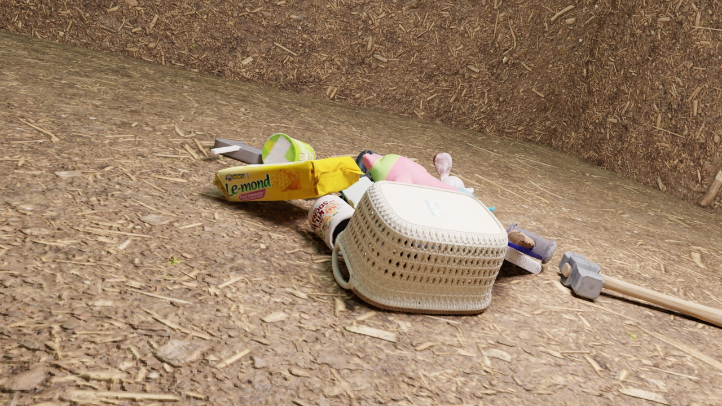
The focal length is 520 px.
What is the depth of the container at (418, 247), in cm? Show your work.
Opposite edges: (333, 247), (507, 247)
Actual size ≈ 25.9 cm
Size in pixels = 507 - 333 = 174 px
Distance = focal length * actual size / size in pixels = 520 * 25.9 / 174 = 77.4 cm
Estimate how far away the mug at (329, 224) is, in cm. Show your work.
Opposite edges: (340, 197), (318, 236)
Actual size ≈ 7.6 cm
Size in pixels = sqrt((340 - 318)^2 + (236 - 197)^2) = 45 px
Distance = focal length * actual size / size in pixels = 520 * 7.6 / 45 = 87.8 cm
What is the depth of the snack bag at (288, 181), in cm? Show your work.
Opposite edges: (215, 184), (361, 172)
Actual size ≈ 27.4 cm
Size in pixels = sqrt((361 - 215)^2 + (184 - 172)^2) = 146 px
Distance = focal length * actual size / size in pixels = 520 * 27.4 / 146 = 97.6 cm
